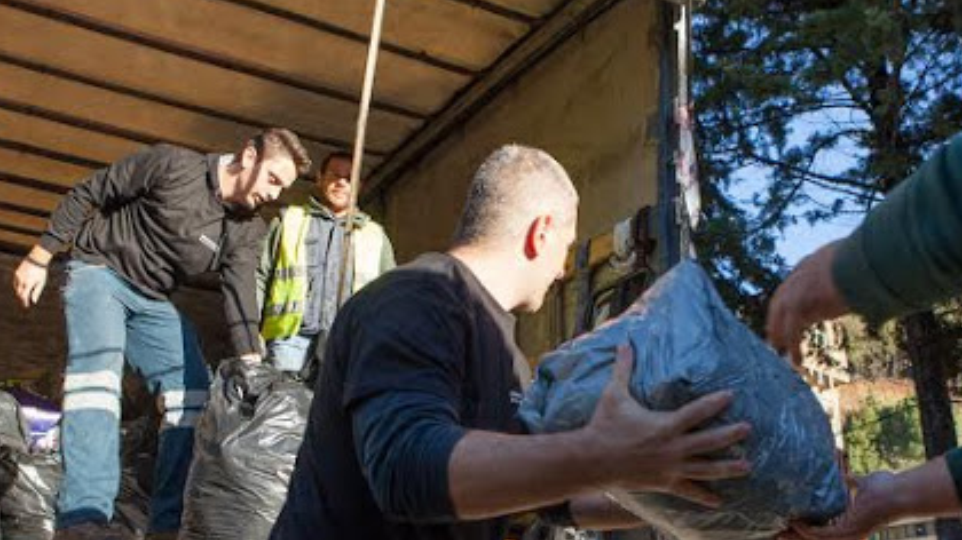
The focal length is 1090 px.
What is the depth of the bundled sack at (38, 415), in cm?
491.8
